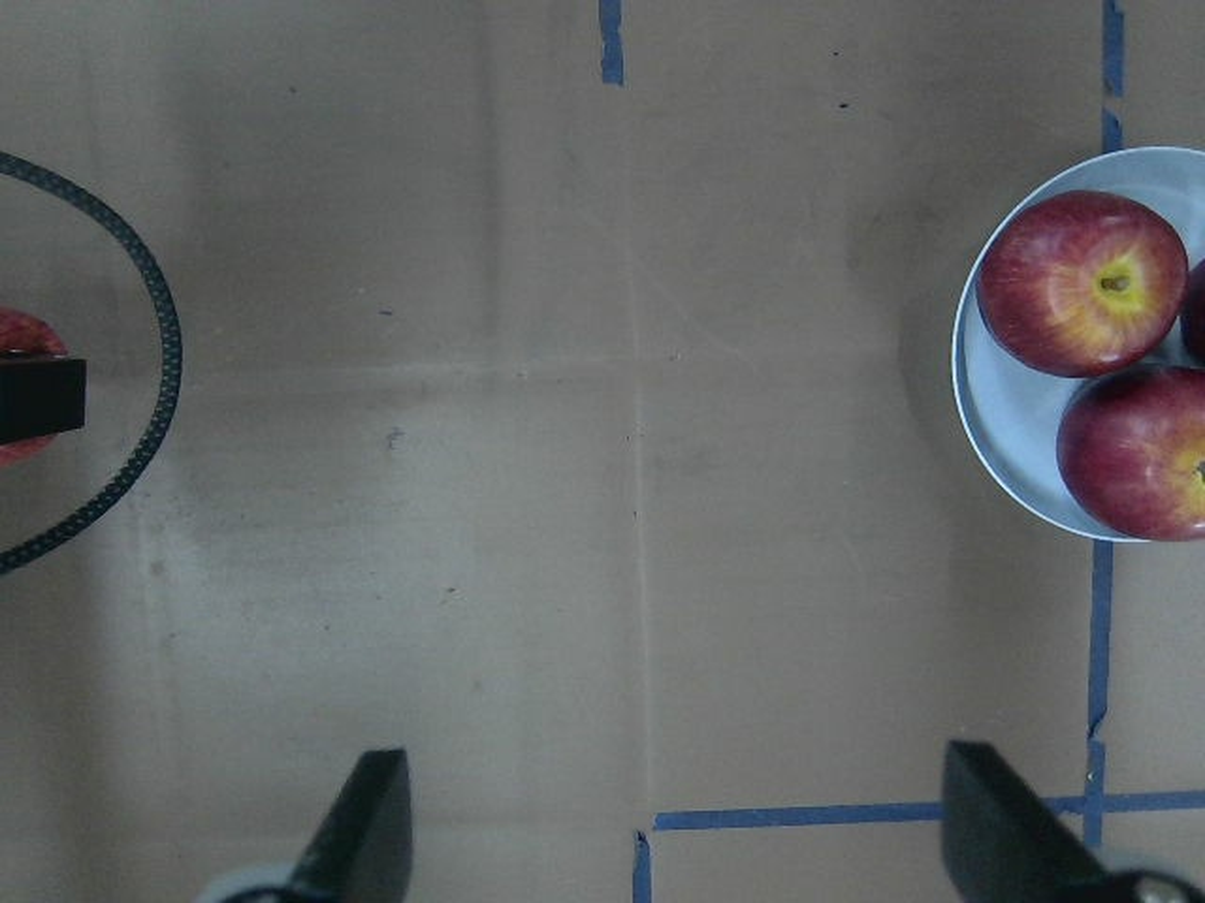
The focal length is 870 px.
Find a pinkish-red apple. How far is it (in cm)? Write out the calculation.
Position in the image: (1085, 273)
Edge pixels: (1055, 373), (1107, 192)
Span in pixels = √((1107 - 1055)² + (373 - 192)²) = 188 px
Actual span ≈ 7.6 cm
Depth = focal length × actual span / span in pixels = 870 × 7.6 / 188 = 35.2 cm
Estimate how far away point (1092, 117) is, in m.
0.411
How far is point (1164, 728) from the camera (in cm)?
44.9
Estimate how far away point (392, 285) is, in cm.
42.3
